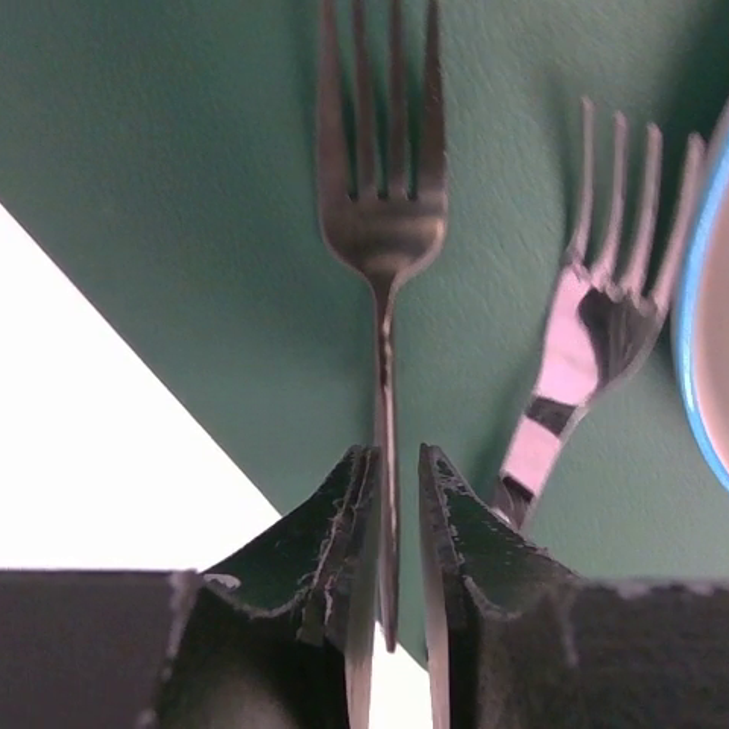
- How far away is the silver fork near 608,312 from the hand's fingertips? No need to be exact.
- 0.06 metres.
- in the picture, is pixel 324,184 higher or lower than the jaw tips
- Higher.
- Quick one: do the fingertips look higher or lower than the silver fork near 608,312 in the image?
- Lower.
